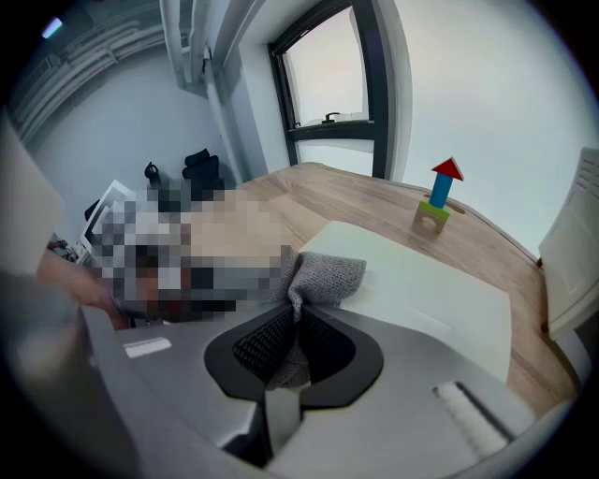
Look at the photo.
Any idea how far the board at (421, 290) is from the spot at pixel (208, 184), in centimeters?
190.6
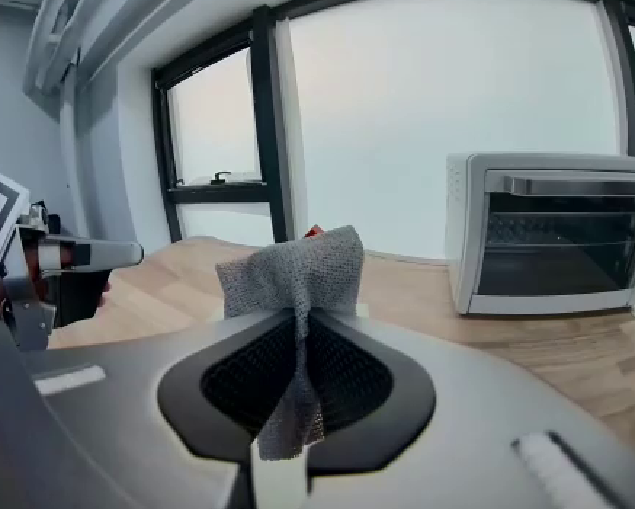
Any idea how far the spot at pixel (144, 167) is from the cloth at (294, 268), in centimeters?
153.2
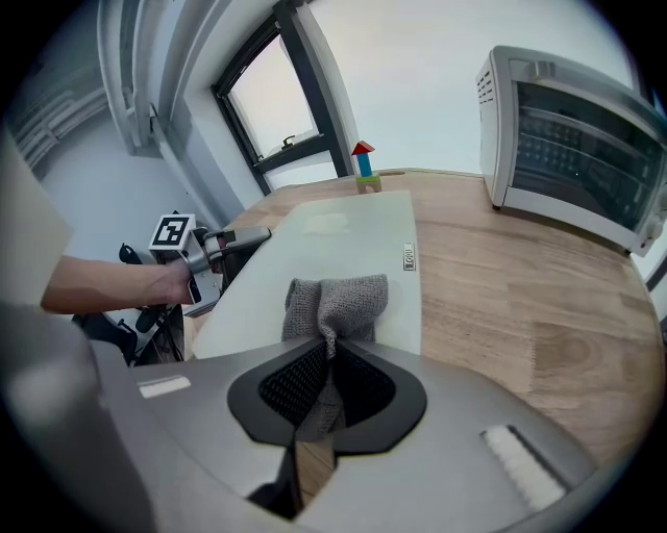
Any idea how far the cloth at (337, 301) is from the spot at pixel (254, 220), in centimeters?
59.7
